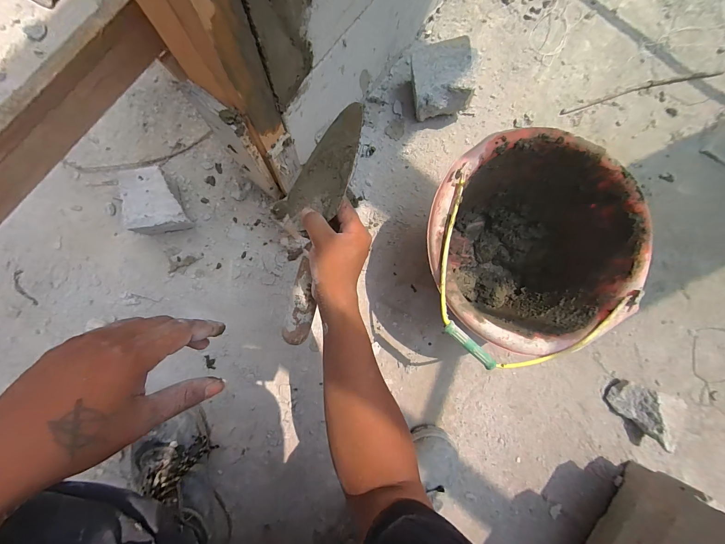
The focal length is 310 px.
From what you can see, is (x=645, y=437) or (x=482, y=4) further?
(x=482, y=4)

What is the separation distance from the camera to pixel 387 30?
498 millimetres

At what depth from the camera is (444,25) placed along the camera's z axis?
64.2cm

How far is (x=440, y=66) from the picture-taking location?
0.533m

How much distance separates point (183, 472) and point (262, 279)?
31.0 centimetres

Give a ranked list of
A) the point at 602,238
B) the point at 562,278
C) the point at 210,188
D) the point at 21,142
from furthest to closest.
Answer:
the point at 210,188, the point at 562,278, the point at 602,238, the point at 21,142

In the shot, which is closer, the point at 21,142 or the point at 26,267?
the point at 21,142

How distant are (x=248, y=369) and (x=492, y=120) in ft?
2.213

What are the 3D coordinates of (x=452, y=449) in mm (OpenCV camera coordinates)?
(143, 285, 492)

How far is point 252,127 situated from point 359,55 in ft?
0.754

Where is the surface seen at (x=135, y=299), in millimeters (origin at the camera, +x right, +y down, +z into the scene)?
(-398, 49, 538)

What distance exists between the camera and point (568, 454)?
561 mm

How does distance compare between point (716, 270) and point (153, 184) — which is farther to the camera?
point (716, 270)

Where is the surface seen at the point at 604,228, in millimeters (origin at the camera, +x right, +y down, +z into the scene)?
(338, -61, 430)

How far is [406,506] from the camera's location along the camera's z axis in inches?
10.29

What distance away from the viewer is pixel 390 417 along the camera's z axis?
0.314 metres

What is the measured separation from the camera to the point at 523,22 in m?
0.666

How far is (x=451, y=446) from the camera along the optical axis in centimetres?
50.2

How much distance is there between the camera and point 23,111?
25.5cm

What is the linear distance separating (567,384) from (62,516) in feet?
2.337

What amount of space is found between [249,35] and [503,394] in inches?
24.84

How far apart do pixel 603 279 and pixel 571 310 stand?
6.0 centimetres

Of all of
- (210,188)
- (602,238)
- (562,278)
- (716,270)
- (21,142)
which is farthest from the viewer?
(716,270)
